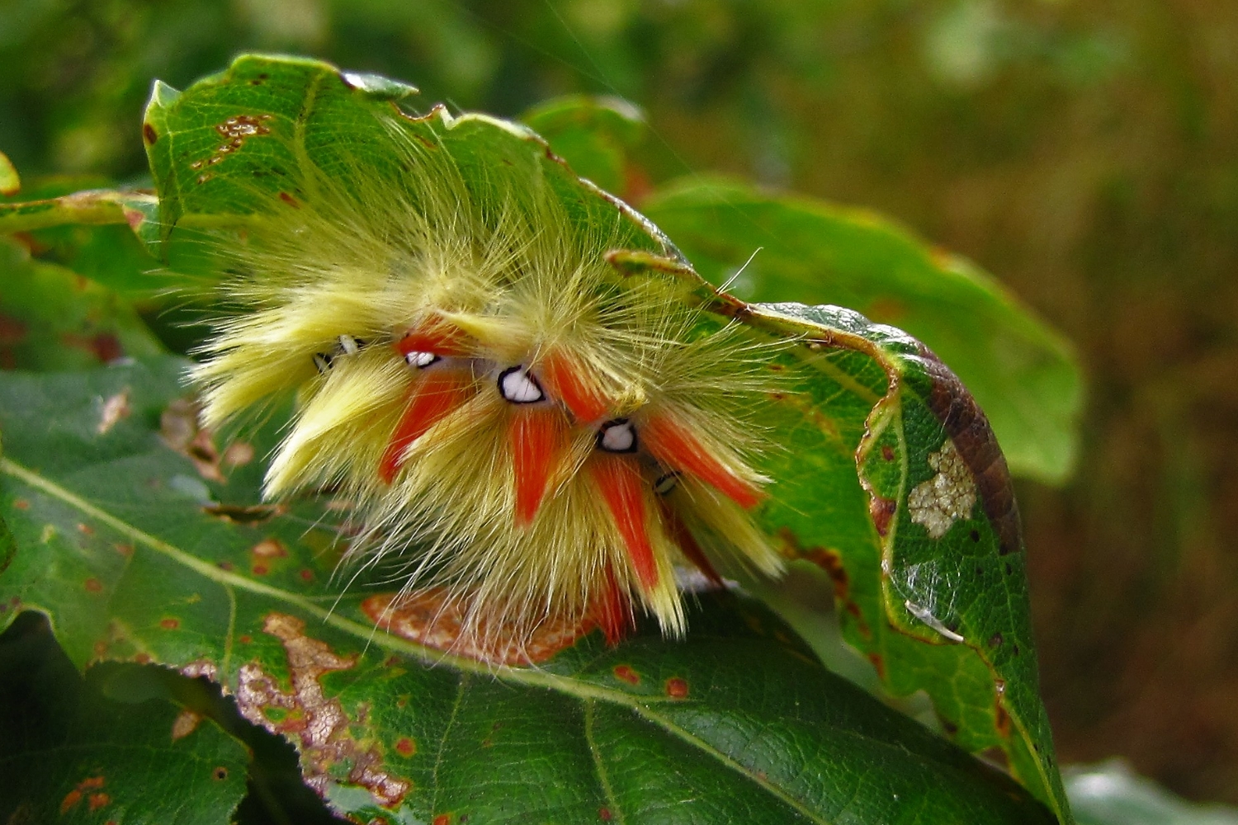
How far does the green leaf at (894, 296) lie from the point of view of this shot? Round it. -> 12 centimetres
